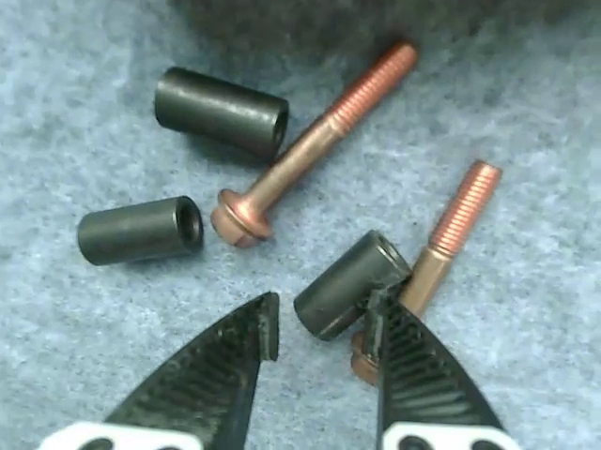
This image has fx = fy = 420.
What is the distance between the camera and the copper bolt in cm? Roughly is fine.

12

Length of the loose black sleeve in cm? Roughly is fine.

4

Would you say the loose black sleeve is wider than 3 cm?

No

